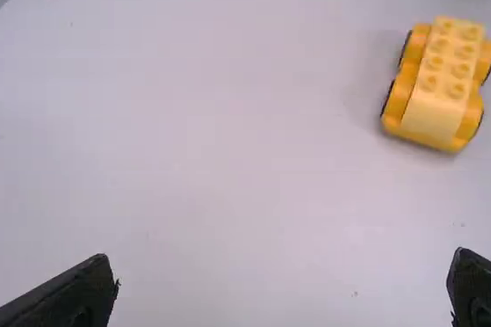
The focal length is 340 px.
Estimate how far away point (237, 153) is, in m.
0.242
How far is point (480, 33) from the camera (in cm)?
22.5
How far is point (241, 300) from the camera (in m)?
0.200
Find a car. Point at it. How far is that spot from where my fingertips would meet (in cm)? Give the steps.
Where the fingertips would meet: at (280, 270), depth ≈ 9.5 cm
Car: at (437, 81), depth ≈ 21.2 cm
Forward = object depth − fingertip depth = 21.2 − 9.5 = 11.7 cm
Right of the fingertips ≈ 9.8 cm
Down from the fingertips ≈ -7.4 cm
Total distance = √(forward² + right² + down²) = √(11.7² + 9.8² + (-7.4)²) = 17.0 cm
